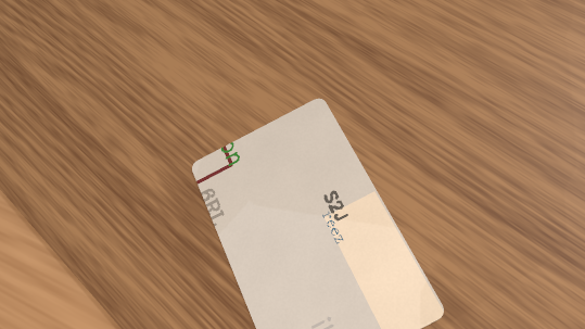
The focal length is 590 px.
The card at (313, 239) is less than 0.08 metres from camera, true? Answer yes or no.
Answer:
no
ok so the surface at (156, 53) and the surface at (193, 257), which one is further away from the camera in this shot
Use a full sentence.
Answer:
Of the surface at (156, 53) and the surface at (193, 257), the one with the larger depth is the surface at (156, 53).
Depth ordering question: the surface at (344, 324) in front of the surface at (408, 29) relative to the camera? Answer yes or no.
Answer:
yes
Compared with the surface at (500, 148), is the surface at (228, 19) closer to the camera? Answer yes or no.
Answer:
no
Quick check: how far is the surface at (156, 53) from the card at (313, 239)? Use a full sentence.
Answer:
The 3D distance between the surface at (156, 53) and the card at (313, 239) comes to 0.104 metres.
